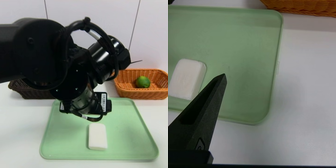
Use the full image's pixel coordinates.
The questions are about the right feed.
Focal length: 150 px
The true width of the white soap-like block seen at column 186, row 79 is 6 cm.
